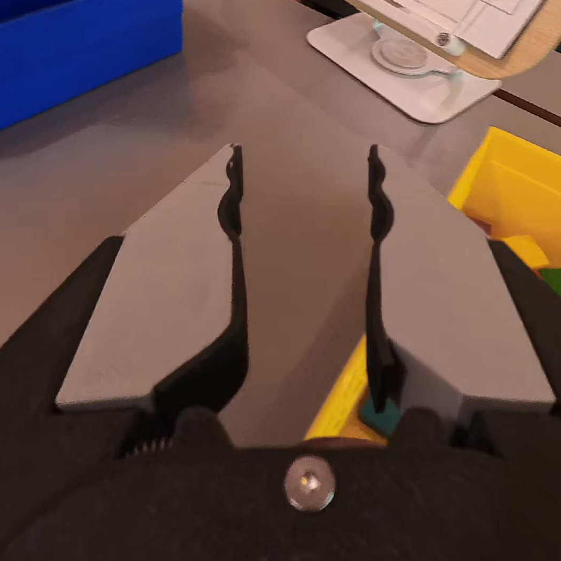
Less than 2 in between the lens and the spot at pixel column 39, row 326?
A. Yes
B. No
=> B
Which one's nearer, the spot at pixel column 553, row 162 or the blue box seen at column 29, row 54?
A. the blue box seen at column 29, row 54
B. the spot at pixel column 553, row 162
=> B
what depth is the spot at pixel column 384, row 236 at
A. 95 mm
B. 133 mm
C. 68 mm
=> A
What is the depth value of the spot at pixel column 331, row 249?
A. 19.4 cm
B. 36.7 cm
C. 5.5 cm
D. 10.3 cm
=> B
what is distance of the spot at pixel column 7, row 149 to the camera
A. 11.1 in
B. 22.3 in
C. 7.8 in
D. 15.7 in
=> D
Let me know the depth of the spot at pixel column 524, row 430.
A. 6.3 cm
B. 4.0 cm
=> A
